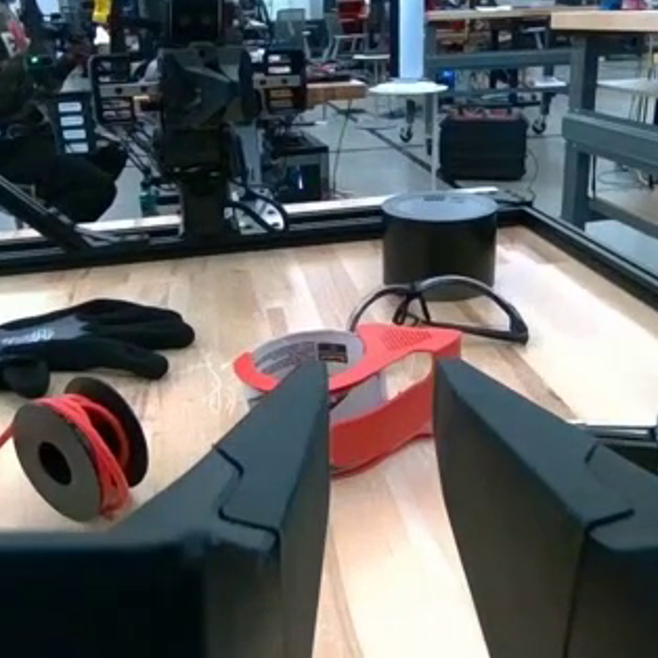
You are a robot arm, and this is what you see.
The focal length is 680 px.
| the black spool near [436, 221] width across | 10 centimeters |
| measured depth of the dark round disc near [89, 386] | 36 centimeters |
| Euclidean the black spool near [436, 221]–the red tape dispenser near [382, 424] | 25 centimeters |
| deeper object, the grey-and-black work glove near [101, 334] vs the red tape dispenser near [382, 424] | The grey-and-black work glove |
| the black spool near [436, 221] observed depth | 58 centimeters |
